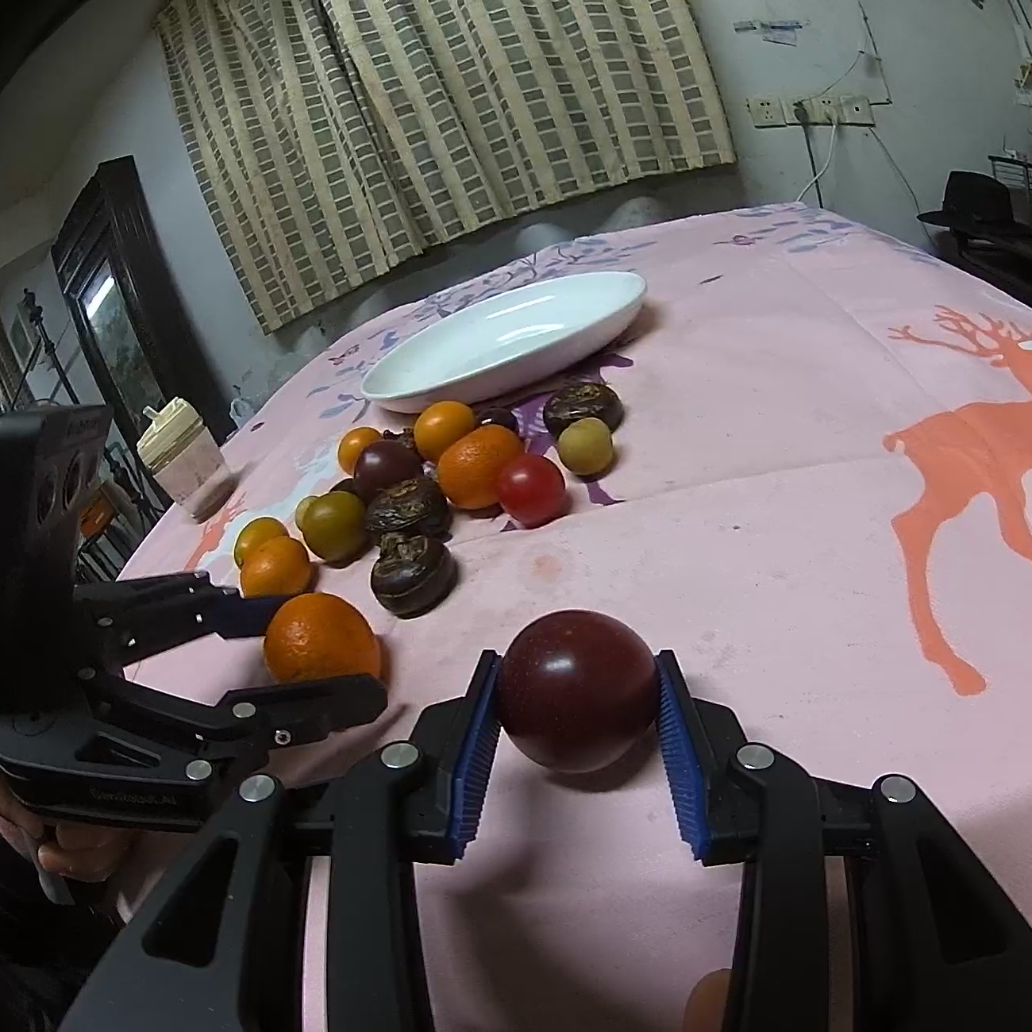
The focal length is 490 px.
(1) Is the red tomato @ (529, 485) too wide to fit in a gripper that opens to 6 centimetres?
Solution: No.
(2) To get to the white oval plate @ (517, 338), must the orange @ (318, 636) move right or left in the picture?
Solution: Right.
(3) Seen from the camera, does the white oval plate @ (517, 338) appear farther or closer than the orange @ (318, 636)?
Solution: Farther.
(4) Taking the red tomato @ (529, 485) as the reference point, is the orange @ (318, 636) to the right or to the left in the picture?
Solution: Left.
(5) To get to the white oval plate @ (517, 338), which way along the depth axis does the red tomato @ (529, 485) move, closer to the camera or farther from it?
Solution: Farther.
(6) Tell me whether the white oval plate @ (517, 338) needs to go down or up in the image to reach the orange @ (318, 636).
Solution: Down.
